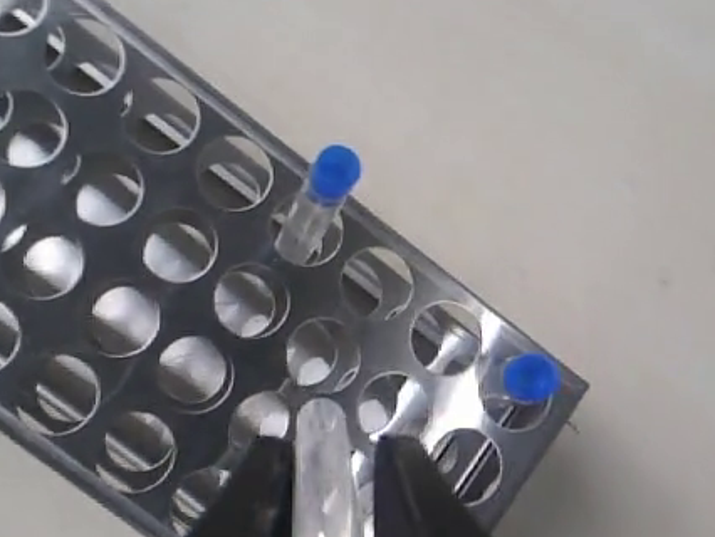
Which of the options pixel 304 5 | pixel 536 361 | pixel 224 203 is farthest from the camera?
pixel 304 5

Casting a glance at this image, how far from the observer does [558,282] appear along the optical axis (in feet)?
1.138

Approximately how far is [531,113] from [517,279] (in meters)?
0.071

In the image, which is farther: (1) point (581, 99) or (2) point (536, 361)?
(1) point (581, 99)

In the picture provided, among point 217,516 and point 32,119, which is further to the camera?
point 32,119

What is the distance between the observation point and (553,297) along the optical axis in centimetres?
34.6

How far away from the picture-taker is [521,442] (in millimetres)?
244

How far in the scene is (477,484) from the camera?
0.243 meters

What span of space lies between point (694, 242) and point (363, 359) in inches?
7.51

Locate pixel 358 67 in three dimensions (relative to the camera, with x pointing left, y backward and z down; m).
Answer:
(0.000, -0.338, -0.082)

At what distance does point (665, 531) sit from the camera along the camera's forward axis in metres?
0.345

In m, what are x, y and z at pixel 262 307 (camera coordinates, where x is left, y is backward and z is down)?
(0.027, -0.238, 0.011)

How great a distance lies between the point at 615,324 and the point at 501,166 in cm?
8.2

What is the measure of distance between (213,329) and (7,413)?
5.8 centimetres

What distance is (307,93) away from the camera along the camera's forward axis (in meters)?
0.333

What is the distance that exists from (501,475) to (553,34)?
0.660ft

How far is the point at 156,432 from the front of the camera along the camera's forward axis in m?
0.231

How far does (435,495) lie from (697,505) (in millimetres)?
293

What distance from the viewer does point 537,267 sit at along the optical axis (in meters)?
0.346

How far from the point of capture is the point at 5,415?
21.8cm

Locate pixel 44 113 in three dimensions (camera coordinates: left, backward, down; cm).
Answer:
(8.7, -22.9, -4.3)

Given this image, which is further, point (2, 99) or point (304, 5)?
point (304, 5)

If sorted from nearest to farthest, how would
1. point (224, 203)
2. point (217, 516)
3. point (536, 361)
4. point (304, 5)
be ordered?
point (217, 516) → point (536, 361) → point (224, 203) → point (304, 5)
